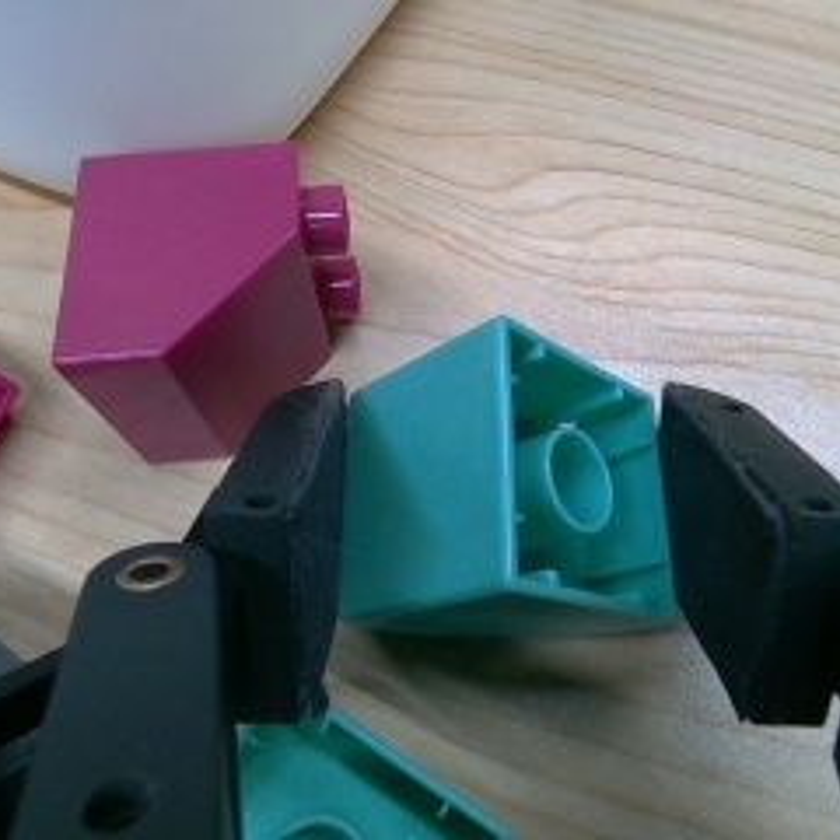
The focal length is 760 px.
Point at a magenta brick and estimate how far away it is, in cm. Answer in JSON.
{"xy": [211, 271], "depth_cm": 9.3}
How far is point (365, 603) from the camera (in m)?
0.084
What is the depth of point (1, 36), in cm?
9.3
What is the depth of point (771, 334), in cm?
12.3
